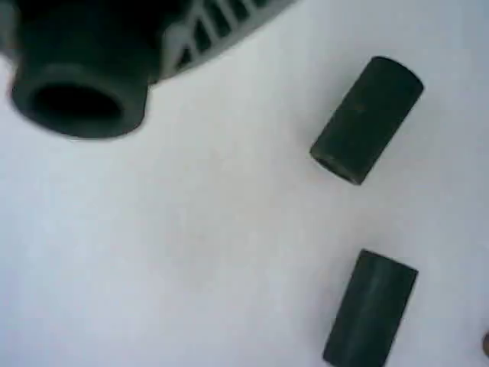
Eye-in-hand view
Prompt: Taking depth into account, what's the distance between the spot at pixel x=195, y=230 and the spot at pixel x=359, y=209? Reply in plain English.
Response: Measured point to point, the spot at pixel x=195, y=230 and the spot at pixel x=359, y=209 are 10.8 centimetres apart.

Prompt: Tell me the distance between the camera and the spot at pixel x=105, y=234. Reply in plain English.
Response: The distance from the camera to the spot at pixel x=105, y=234 comes out to 23.2 centimetres.

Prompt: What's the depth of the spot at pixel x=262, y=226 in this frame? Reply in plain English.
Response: The camera is separated from the spot at pixel x=262, y=226 by 22.5 centimetres.

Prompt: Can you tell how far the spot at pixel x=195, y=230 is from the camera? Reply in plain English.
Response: From the lens, the spot at pixel x=195, y=230 is about 22.8 centimetres away.

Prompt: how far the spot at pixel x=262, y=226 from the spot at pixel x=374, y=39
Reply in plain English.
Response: distance from the spot at pixel x=262, y=226 to the spot at pixel x=374, y=39 is roughly 14.6 centimetres

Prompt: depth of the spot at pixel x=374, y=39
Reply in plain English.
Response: Measured from the camera, the spot at pixel x=374, y=39 is 23.3 centimetres away.

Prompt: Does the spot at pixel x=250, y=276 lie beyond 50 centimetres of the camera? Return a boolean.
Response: False

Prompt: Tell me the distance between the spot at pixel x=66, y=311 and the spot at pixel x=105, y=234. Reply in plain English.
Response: The vector from the spot at pixel x=66, y=311 to the spot at pixel x=105, y=234 has a length of 5.6 centimetres.

